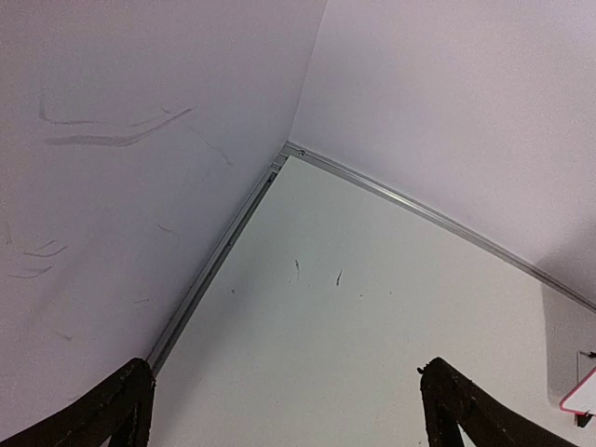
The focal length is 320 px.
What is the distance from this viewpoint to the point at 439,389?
0.264 ft

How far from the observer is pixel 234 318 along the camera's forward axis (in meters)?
0.380

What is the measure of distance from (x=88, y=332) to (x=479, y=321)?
53.4 cm

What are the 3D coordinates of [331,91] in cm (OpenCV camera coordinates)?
(6.9, -21.2, 50.4)

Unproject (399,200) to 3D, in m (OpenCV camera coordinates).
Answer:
(0.203, -0.032, 0.566)

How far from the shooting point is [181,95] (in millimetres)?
195

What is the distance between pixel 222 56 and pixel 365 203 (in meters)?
0.378

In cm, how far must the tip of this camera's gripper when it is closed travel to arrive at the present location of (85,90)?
14.6

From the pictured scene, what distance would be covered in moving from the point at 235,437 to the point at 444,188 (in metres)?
0.527

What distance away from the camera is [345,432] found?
0.320 meters

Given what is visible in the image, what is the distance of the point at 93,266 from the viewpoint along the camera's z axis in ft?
0.580

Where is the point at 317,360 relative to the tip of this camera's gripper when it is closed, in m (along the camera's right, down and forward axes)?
(0.034, 0.127, 0.275)

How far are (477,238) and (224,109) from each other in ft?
1.752

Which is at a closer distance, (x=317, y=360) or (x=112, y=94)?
(x=112, y=94)

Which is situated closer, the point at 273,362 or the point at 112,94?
the point at 112,94

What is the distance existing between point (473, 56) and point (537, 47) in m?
0.100

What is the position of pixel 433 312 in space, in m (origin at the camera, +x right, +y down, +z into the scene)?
(0.221, 0.145, 0.439)

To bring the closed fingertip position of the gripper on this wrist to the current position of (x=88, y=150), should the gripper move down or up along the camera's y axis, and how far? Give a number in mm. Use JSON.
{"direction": "up", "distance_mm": 86}

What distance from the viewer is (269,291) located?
0.411m

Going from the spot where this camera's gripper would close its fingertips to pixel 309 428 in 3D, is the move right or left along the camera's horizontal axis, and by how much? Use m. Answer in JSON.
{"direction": "right", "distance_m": 0.023}

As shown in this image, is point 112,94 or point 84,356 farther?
point 84,356

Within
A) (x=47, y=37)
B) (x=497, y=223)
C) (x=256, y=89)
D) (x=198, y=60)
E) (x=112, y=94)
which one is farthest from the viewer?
(x=497, y=223)

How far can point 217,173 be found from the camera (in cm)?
32.6

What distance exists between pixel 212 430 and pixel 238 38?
396 mm

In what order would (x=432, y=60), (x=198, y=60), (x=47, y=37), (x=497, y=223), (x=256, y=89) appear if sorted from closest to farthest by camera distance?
(x=47, y=37) < (x=198, y=60) < (x=256, y=89) < (x=432, y=60) < (x=497, y=223)

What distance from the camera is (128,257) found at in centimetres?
21.6

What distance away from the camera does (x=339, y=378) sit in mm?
359
